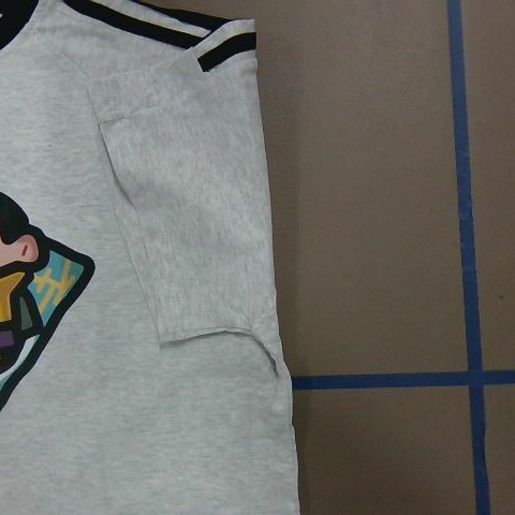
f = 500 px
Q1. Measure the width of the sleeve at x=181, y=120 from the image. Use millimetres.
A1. 115 millimetres

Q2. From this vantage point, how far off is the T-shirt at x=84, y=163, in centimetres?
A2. 38.4 centimetres

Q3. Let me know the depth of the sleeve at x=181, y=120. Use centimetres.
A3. 37.5 centimetres

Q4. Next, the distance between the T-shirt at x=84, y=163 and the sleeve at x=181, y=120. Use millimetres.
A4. 83 millimetres

